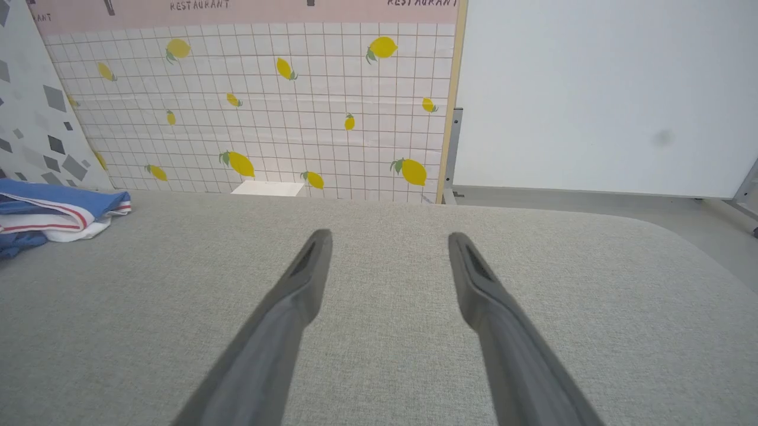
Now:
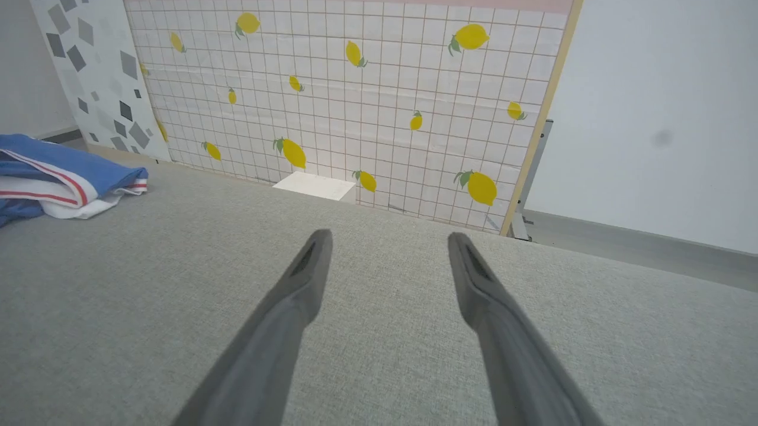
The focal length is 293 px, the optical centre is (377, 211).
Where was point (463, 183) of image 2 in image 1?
[398, 170]
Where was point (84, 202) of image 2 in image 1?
[84, 226]
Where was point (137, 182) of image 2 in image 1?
[122, 204]
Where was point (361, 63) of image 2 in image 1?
[292, 76]
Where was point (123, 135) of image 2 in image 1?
[56, 169]
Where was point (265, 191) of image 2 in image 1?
[233, 197]
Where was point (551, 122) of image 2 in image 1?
[461, 109]
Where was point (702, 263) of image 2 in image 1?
[593, 206]
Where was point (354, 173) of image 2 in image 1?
[301, 174]
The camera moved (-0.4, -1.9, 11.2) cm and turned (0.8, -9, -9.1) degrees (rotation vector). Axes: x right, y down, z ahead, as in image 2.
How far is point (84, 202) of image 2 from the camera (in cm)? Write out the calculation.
In image 1: (84, 226)
Lens distortion: too large to triangulate
Estimated depth ≈ 29.4 cm
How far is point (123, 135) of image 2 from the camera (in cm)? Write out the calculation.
In image 1: (56, 169)
Lens distortion: too large to triangulate
Estimated depth ≈ 111.0 cm
